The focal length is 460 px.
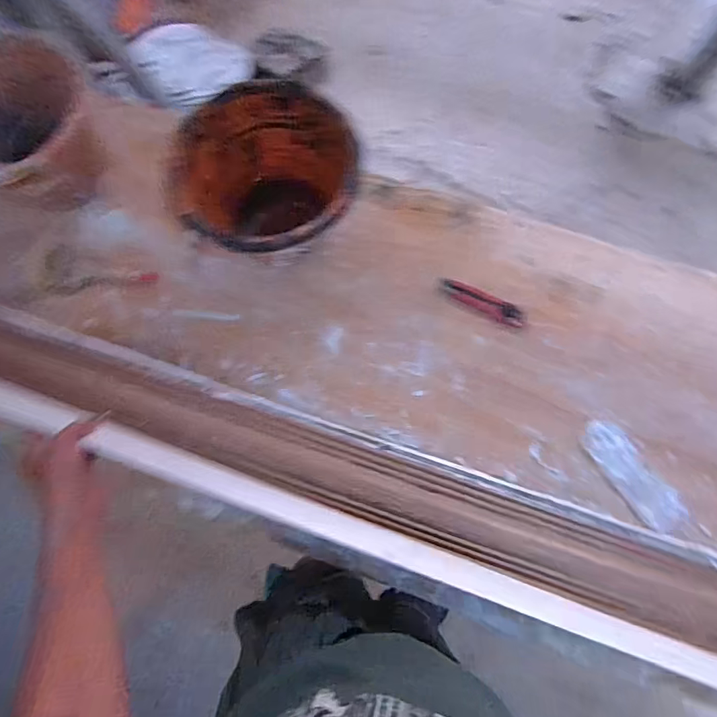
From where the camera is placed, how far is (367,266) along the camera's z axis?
73.1cm

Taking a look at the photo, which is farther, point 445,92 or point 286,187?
point 445,92

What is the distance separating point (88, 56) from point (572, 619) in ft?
5.15

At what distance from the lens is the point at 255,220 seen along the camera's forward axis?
0.74 meters

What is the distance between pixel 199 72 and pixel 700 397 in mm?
1611

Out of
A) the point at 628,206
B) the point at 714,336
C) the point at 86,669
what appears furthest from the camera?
the point at 628,206

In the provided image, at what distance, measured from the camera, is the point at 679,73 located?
5.446 ft

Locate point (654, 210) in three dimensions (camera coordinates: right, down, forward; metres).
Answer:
(1.064, -0.530, 1.668)

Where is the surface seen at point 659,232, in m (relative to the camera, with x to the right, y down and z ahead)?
(1.084, -0.454, 1.673)

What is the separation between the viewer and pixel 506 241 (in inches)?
29.41

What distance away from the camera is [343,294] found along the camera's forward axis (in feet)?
2.38

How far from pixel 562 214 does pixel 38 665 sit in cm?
188.1

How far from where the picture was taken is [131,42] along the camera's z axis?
1269 millimetres

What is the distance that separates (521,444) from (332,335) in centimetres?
32.5

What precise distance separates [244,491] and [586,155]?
1.78 meters

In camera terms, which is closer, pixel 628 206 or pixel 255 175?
pixel 255 175

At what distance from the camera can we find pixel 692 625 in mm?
588

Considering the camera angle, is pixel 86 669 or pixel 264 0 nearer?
pixel 86 669

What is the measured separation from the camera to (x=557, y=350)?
70.1 cm

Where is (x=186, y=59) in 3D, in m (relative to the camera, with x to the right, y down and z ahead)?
(-0.529, -0.920, 1.429)

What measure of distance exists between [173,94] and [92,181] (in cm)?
88.7

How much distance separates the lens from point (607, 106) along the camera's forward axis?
1.68 metres

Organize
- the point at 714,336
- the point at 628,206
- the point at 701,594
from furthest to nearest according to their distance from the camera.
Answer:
the point at 628,206
the point at 714,336
the point at 701,594
